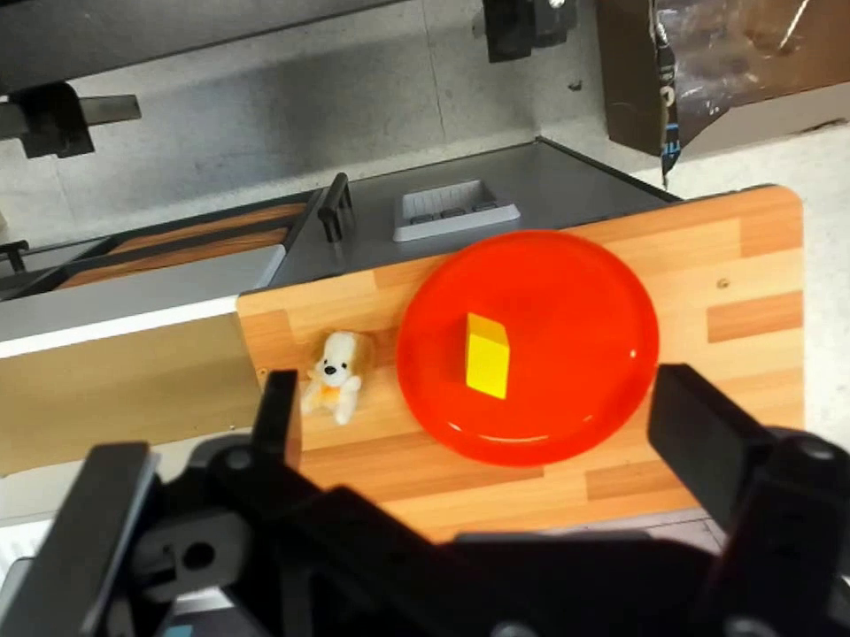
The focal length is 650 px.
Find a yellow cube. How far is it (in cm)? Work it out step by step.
Position in the image: (487, 364)
Opposite edges: (486, 393), (488, 319)
Size in pixels = sqrt((488 - 486)**2 + (393 - 319)**2) = 74 px
Actual size ~ 5.3 cm
Distance = focal length * actual size / size in pixels = 650 * 5.3 / 74 = 46.6 cm
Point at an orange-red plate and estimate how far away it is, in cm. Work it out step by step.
Position in the image: (582, 345)
Opposite edges: (399, 384), (656, 314)
Size in pixels = sqrt((656 - 399)**2 + (384 - 314)**2) = 266 px
Actual size ~ 18.1 cm
Distance = focal length * actual size / size in pixels = 650 * 18.1 / 266 = 44.2 cm
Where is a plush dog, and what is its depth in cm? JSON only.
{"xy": [340, 363], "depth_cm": 45.8}
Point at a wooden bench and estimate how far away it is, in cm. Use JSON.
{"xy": [759, 266], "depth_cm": 44.0}
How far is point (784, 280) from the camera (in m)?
0.442
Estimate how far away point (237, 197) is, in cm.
105.0
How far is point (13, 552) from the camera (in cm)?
59.3
